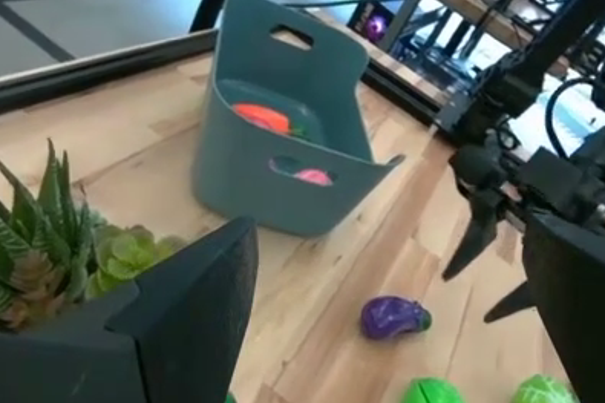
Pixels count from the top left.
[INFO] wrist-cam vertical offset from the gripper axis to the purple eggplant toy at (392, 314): 22.5 cm down
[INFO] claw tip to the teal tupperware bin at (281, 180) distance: 32.2 cm
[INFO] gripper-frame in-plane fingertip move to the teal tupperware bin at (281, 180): 6.3 cm to the left, then 11.4 cm down
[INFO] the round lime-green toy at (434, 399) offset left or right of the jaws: 5.7 cm to the right
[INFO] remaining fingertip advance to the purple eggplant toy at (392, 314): 25.8 cm
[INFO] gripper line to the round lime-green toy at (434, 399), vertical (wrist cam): 24.1 cm down
